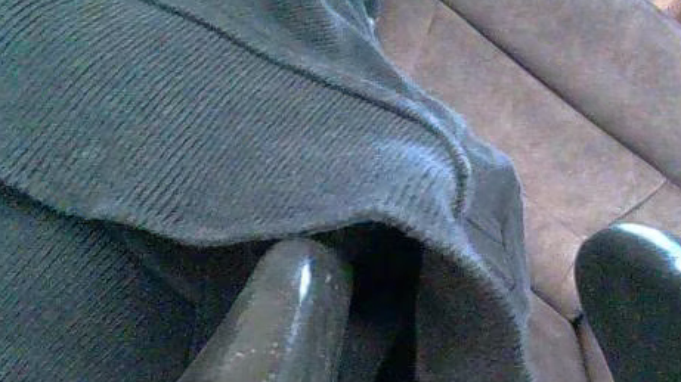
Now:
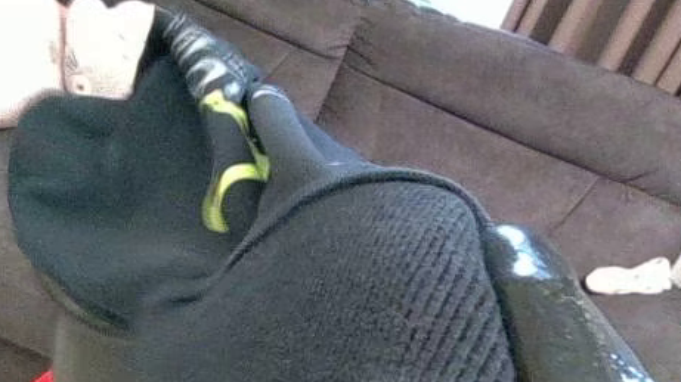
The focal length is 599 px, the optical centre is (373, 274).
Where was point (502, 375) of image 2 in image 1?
on the gripper
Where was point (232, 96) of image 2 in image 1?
moved
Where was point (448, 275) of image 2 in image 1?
moved
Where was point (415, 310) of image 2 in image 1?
moved
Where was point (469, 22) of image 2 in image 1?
out of view
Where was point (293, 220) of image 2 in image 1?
moved
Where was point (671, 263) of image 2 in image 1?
out of view
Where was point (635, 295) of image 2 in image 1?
hidden
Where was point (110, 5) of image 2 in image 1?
out of view
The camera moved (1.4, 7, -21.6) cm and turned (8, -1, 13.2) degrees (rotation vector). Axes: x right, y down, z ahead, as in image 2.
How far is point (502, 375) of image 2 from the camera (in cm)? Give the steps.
Same point in image 1: it moves with the camera, so can't triangulate
Estimated depth ~ 5.8 cm
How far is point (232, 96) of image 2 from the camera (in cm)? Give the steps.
Same point in image 1: it moved, so can't triangulate
Estimated depth ~ 14.7 cm
